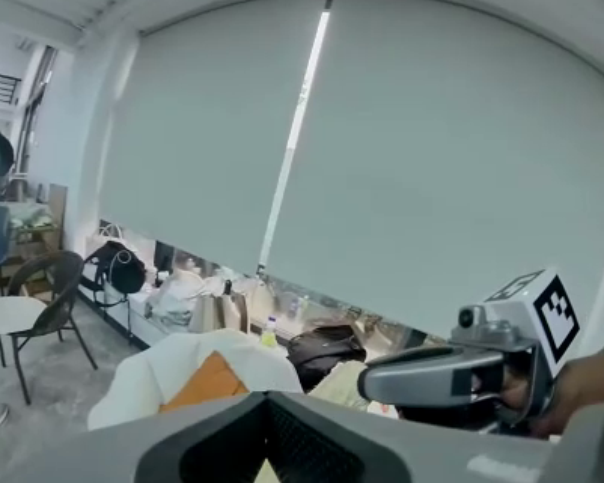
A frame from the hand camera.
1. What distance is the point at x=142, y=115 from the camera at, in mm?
The point at x=142, y=115 sits 1465 mm from the camera.
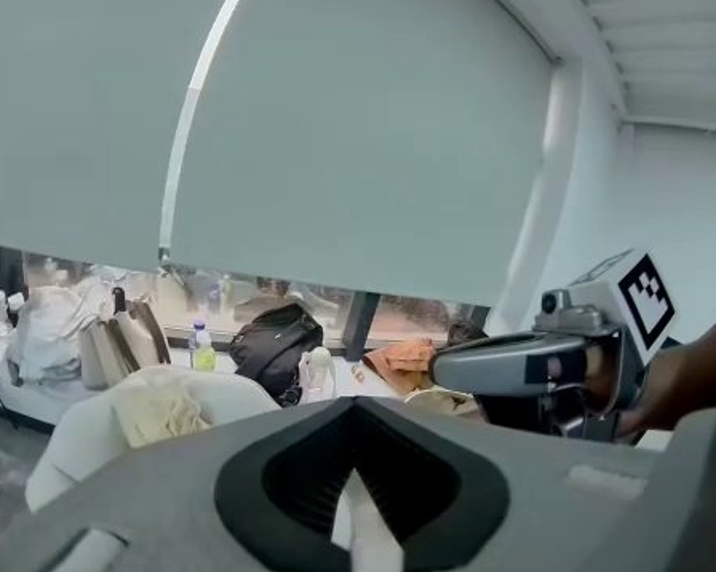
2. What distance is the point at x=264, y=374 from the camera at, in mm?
The point at x=264, y=374 sits 799 mm from the camera.
